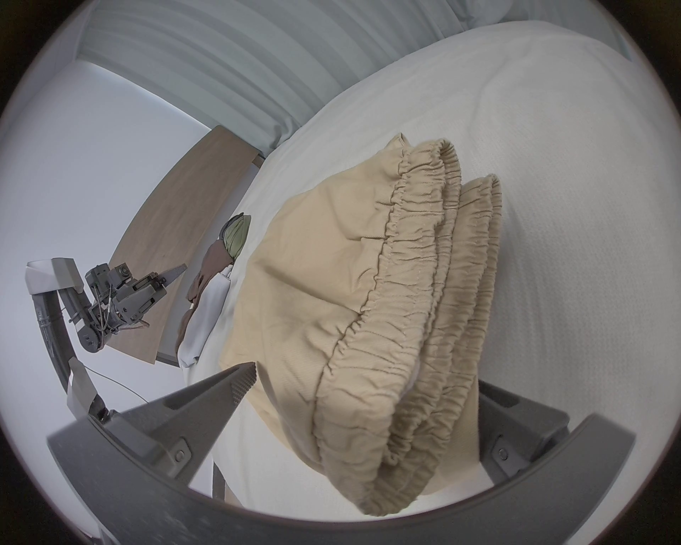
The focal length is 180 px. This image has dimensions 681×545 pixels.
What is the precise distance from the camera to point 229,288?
40.5 centimetres

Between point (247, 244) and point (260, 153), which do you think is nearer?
point (247, 244)

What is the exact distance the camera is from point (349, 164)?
237 millimetres

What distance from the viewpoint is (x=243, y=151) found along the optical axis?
1084mm

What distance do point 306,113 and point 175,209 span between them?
96.4 cm

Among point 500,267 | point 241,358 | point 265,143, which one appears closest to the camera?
point 500,267

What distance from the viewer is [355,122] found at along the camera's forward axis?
0.322m

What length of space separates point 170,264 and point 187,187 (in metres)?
0.465

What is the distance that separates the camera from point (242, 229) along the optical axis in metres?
0.496

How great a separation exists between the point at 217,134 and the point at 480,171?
156.0cm

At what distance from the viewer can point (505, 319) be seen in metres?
0.068

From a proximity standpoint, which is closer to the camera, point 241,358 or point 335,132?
point 241,358

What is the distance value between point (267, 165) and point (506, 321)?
117.5 cm

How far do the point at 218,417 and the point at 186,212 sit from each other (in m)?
1.162

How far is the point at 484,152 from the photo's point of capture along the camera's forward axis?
10.1 centimetres

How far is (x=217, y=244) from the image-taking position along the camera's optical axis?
53.1cm

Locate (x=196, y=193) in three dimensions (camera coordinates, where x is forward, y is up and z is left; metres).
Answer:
(0.850, 0.463, 0.832)

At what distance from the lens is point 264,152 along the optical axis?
113.7 centimetres

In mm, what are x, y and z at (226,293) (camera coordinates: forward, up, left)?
(400, -48, 273)

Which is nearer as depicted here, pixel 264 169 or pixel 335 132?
pixel 335 132

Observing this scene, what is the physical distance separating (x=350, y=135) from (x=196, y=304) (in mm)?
555

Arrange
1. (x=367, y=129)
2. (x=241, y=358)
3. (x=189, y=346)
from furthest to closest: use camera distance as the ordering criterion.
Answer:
(x=189, y=346)
(x=367, y=129)
(x=241, y=358)

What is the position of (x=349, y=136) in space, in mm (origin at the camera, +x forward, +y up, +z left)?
(298, 259, -19)
